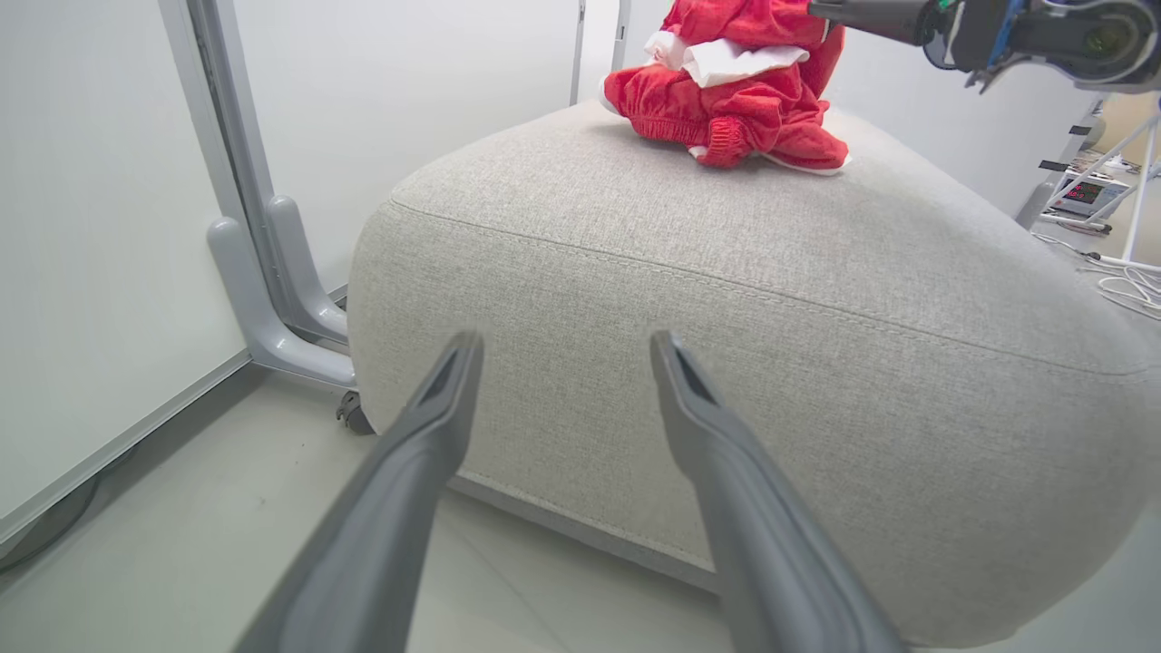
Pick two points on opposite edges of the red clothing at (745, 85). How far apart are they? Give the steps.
True size ≈ 17.6 cm
Edges: (605, 85), (824, 85)
Apparent size = 824 - 605 = 219 px
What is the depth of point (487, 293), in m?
0.289
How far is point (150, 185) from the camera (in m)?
0.398
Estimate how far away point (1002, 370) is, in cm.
22.0
